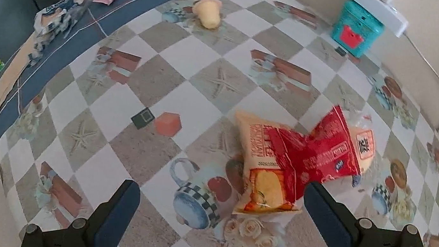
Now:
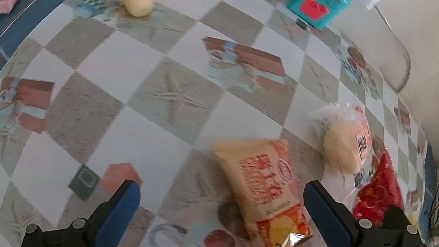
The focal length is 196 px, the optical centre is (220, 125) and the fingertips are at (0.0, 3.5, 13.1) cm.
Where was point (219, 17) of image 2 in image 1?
[268, 36]
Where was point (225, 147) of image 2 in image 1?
[245, 115]
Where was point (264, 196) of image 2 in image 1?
[261, 151]
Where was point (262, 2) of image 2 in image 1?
[307, 30]
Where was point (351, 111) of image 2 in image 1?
[359, 117]
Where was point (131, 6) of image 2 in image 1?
[204, 20]
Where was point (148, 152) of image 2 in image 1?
[192, 111]
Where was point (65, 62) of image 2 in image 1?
[152, 47]
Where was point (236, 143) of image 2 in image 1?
[254, 116]
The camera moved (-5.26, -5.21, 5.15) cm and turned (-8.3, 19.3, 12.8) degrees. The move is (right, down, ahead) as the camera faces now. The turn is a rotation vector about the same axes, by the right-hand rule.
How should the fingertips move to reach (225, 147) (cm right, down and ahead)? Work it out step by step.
Same point in image 1: (245, 115)
Lens distortion: small
Corrected for the turn = (245, 115) rotated by (8.3, -19.3, -12.8) degrees = (172, 88)
Parallax in y = 88 - 147 = -59 px
Pixels from centre = 88 - 125 = -37 px
Depth = (focal length * move down - pixels from centre * move ahead) / parallax = (196 * (-5.21) - (-37) * 5.15) / (-59) = (-1021.16 - (-190.55)) / (-59) = -830.61 / (-59) = 14.1 cm
Right of the camera = (x - centre x) * depth / focal length = (225 - 220) * 14.1 / 196 = 0.4 cm
Down from the camera = (y - centre y) * depth / focal length = (147 - 125) * 14.1 / 196 = 1.6 cm
Offset = (right, down, depth) - fingertips = (0.4, 1.6, 14.1) - (0.0, 3.5, 13.1) = (0.4, -1.9, 1.0) cm
Between the fingers? no
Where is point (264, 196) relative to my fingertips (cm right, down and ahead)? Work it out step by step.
Same point in image 1: (261, 151)
Lens distortion: small
Corrected for the turn = (261, 151) rotated by (8.3, -19.3, -12.8) degrees = (196, 120)
Parallax in y = 120 - 196 = -76 px
Pixels from centre = 120 - 125 = -5 px
Depth = (focal length * move down - pixels from centre * move ahead) / parallax = (196 * (-5.21) - (-5) * 5.15) / (-76) = (-1021.16 - (-25.75)) / (-76) = -995.41 / (-76) = 13.1 cm
Right of the camera ~ 3.1 cm
Down from the camera ~ 5.0 cm
Offset = (right, down, depth) - fingertips = (3.1, 5.0, 13.1) - (0.0, 3.5, 13.1) = (3.1, 1.5, 0.0) cm
Between the fingers? maybe
